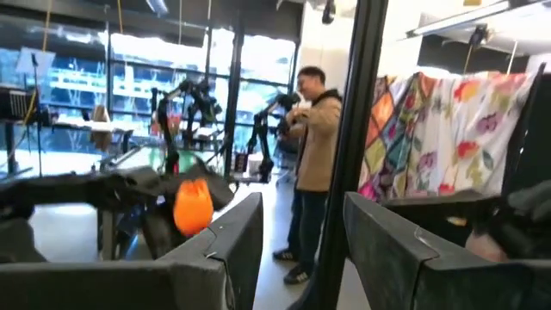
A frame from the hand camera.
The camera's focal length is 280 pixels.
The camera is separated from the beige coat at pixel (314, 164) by 2.04 m.
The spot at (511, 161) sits 1.76 m from the camera.
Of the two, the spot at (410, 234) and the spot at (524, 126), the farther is the spot at (524, 126).
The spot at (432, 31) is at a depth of 3.05 m.
